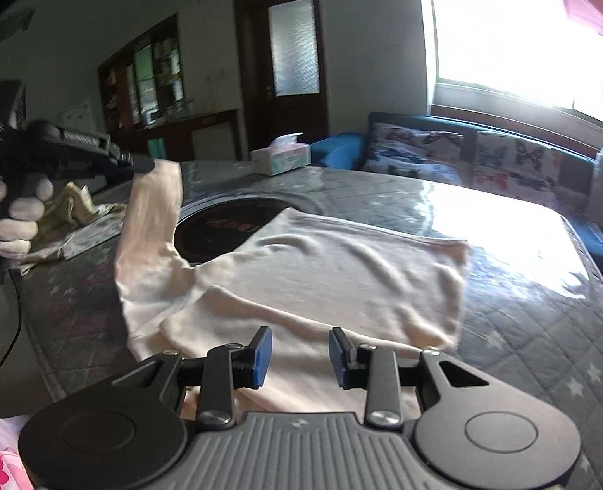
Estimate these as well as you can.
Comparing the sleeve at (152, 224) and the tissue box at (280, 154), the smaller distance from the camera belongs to the sleeve.
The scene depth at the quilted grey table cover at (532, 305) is 0.239 m.
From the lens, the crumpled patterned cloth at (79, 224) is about 0.516 m away.
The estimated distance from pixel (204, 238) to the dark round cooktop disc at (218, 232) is 0.026 m.
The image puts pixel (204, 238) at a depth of 0.428 m.
